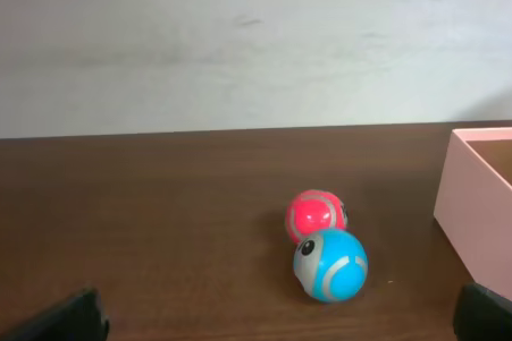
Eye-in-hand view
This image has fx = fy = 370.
the blue ball at (x=329, y=261) left/right of gripper	right
the red ball at (x=317, y=209) forward distance from tips along the gripper's pointing direction	8 inches
the blue ball at (x=329, y=261) depth value	11 inches
the red ball at (x=317, y=209) horizontal side vs hand	right
